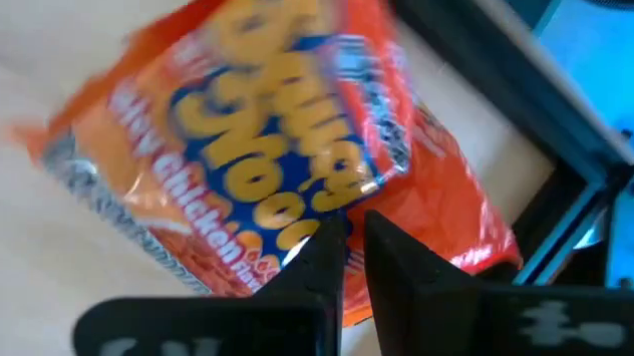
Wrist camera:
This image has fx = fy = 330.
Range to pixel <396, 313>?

approx. 7.0 cm

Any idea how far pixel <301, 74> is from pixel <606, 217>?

approx. 18.7 cm

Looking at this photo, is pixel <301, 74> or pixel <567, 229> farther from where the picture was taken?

pixel <567, 229>

